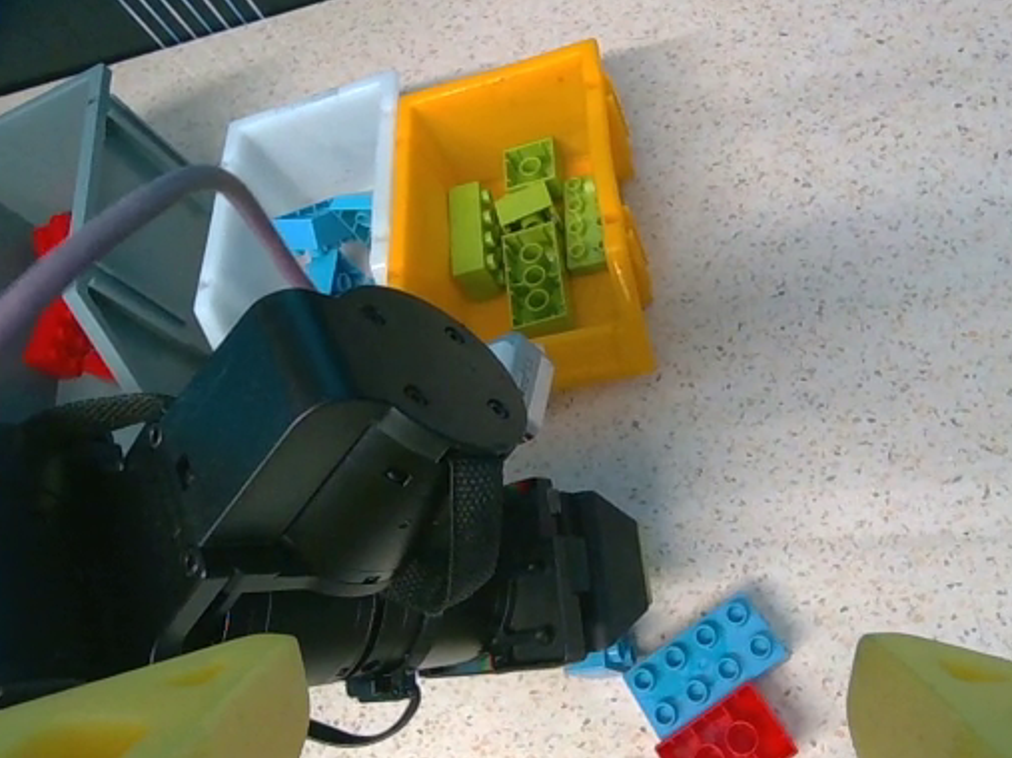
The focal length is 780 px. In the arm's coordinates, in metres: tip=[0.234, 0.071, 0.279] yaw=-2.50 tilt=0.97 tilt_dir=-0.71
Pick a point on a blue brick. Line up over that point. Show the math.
Blue brick: at (731, 645)
Spot straight below the gripper: (774, 751)
Gap right in the picture: about -0.012 m
Gap up in the picture: about 0.042 m
Picture right, in the arm's axes = (cos(yaw), sin(yaw)) = (cos(-2.50), sin(-2.50)) = (-0.801, -0.598)
Picture up, in the arm's axes = (-sin(yaw), cos(yaw)) = (0.598, -0.801)
Move = gap right * picture right + gap up * picture up = -0.012 * (-0.801, -0.598) + 0.042 * (0.598, -0.801) = (0.035, -0.026) m
Target = tip + move = (0.234, 0.071) + (0.035, -0.026) = (0.269, 0.045) m
Distance to move = sqrt(0.035^2 + (-0.026)^2) = 0.044 m
Lined up already (within 0.02 m)? 0.044 >= 0.02, so no
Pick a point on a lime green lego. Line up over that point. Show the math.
Lime green lego: at (474, 226)
Spot straight below the gripper: (774, 751)
Gap right in the picture: about -0.130 m
Gap up in the picture: about 0.274 m
Picture right, in the arm's axes = (cos(yaw), sin(yaw)) = (cos(-2.50), sin(-2.50)) = (-0.801, -0.598)
Picture up, in the arm's axes = (-sin(yaw), cos(yaw)) = (0.598, -0.801)
Move = gap right * picture right + gap up * picture up = -0.130 * (-0.801, -0.598) + 0.274 * (0.598, -0.801) = (0.268, -0.142) m
Target = tip + move = (0.234, 0.071) + (0.268, -0.142) = (0.502, -0.071) m
Distance to move = sqrt(0.268^2 + (-0.142)^2) = 0.303 m
Lined up already (within 0.02 m)? 0.303 >= 0.02, so no
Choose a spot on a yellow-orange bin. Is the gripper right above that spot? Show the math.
Yellow-orange bin: at (456, 126)
Spot straight below the gripper: (774, 751)
Gap right in the picture: about -0.134 m
Gap up in the picture: about 0.331 m
Picture right, in the arm's axes = (cos(yaw), sin(yaw)) = (cos(-2.50), sin(-2.50)) = (-0.801, -0.598)
Picture up, in the arm's axes = (-sin(yaw), cos(yaw)) = (0.598, -0.801)
Move = gap right * picture right + gap up * picture up = -0.134 * (-0.801, -0.598) + 0.331 * (0.598, -0.801) = (0.305, -0.185) m
Target = tip + move = (0.234, 0.071) + (0.305, -0.185) = (0.539, -0.114) m
Distance to move = sqrt(0.305^2 + (-0.185)^2) = 0.357 m
Lined up (within 0.02 m)? 0.357 >= 0.02, so no
